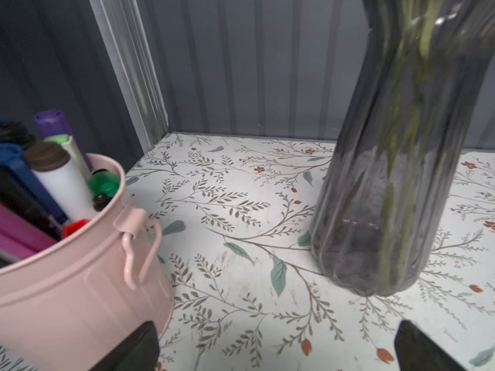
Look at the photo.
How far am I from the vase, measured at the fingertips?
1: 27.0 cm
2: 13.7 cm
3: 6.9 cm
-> 2
